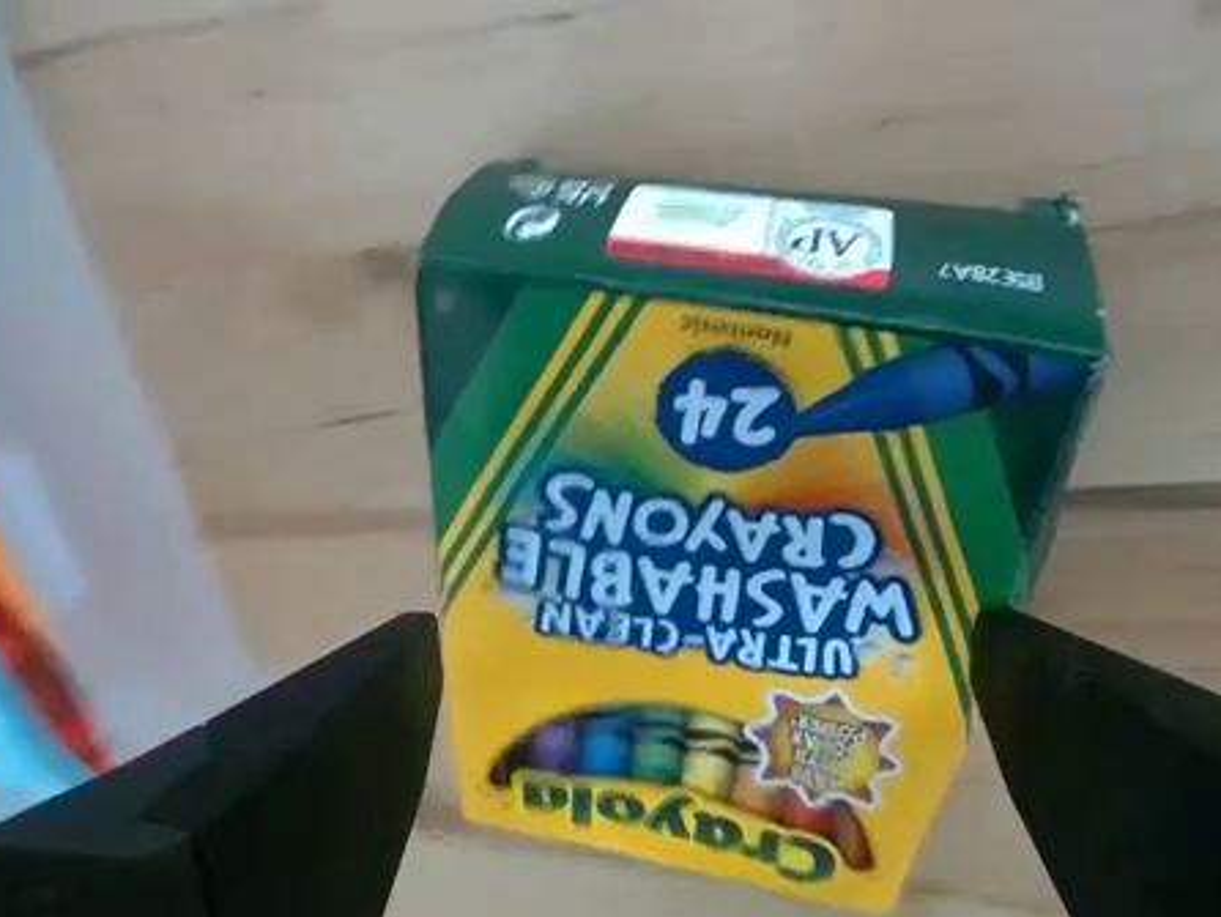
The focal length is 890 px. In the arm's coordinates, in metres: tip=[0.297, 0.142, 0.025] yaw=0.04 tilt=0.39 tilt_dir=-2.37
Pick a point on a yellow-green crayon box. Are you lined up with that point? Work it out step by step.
Yellow-green crayon box: pixel (735, 521)
Where the gripper would land: (722, 643)
Error right in the image ≈ 0.000 m
Error up in the image ≈ 0.018 m
Image right, in the arm's axes = (cos(yaw), sin(yaw)) = (cos(0.04), sin(0.04)) = (0.999, 0.040)
Image up, in the arm's axes = (-sin(yaw), cos(yaw)) = (-0.040, 0.999)
Move = error right × image right + error up × image up = 0.000 × (0.999, 0.040) + 0.018 × (-0.040, 0.999) = (-0.001, 0.018) m
New position = tip + move = (0.297, 0.142) + (-0.001, 0.018) = (0.296, 0.160) m
Length of the move = √((-0.001)² + 0.018²) = 0.018 m
Lined up (within 0.02 m)? 0.018 < 0.02, so yes
